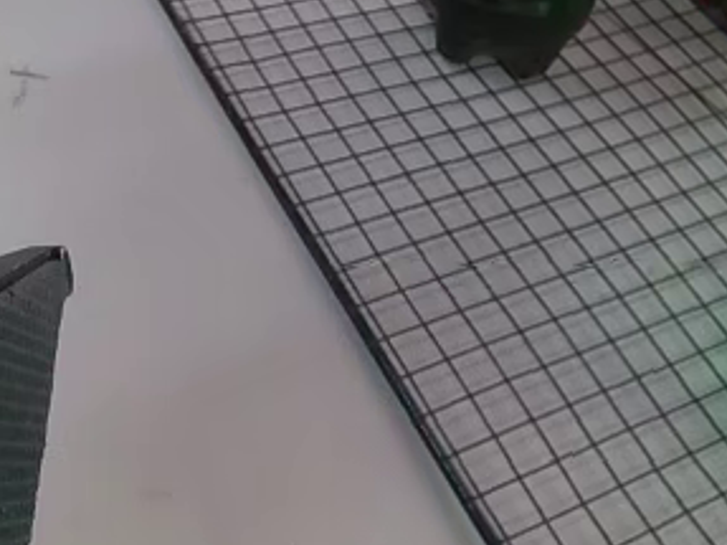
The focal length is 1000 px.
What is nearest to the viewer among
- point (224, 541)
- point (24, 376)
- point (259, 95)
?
point (24, 376)

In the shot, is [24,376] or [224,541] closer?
[24,376]

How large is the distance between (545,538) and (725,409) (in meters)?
0.071

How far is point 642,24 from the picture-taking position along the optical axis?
0.386m

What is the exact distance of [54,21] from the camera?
329mm

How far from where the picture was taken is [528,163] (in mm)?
331

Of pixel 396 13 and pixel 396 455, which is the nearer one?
pixel 396 455

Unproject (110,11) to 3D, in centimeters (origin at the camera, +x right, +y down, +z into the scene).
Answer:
(-8.8, -9.1, 33.7)

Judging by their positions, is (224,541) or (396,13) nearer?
(224,541)

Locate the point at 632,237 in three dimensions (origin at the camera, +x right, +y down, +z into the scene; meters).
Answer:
(0.085, -0.011, 0.318)

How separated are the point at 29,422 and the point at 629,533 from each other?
202 millimetres

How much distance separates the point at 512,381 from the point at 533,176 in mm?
80

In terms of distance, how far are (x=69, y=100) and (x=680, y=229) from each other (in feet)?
0.654

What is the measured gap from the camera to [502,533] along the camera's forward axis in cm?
25.1

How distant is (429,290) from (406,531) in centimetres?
7.3

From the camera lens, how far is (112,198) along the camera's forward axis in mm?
289

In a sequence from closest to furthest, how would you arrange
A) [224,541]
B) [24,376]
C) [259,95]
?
1. [24,376]
2. [224,541]
3. [259,95]

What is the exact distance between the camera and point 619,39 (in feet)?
1.242

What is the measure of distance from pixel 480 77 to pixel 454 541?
0.562ft

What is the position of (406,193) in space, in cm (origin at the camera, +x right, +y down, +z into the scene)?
(1.4, -2.5, 31.3)

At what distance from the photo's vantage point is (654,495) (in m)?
0.266

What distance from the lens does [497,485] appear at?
25.9 centimetres

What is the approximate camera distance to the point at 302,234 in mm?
293
